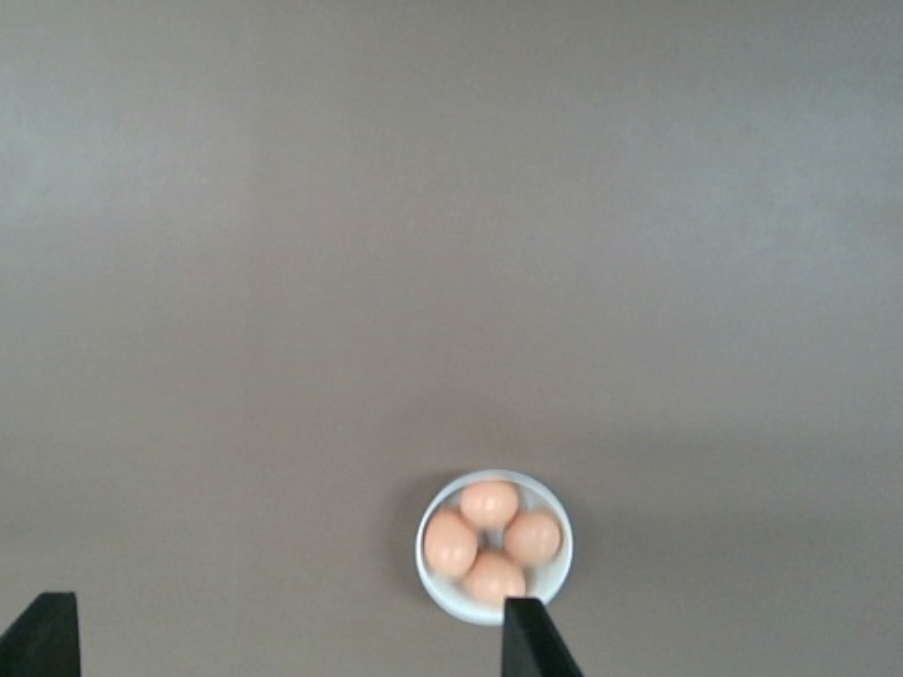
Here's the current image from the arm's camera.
2 cm wide hole, the brown egg at column 449, row 541 pass or not no
Could you estimate how far the bowl at column 546, row 578 is from the camera? Use cm. 55.2
Depth of the brown egg at column 449, row 541 from the viewer? Use cm. 54.8
